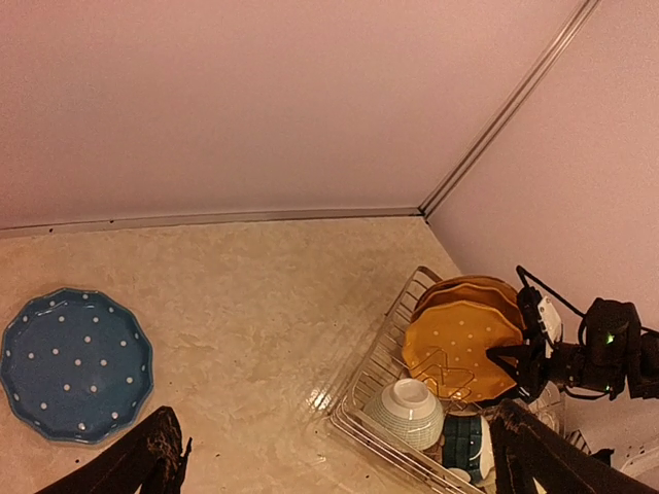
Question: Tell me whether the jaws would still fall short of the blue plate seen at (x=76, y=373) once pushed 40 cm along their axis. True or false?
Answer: False.

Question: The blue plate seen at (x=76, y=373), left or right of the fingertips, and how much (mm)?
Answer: Left: 295 mm.

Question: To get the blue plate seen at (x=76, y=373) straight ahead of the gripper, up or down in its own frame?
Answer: Down.

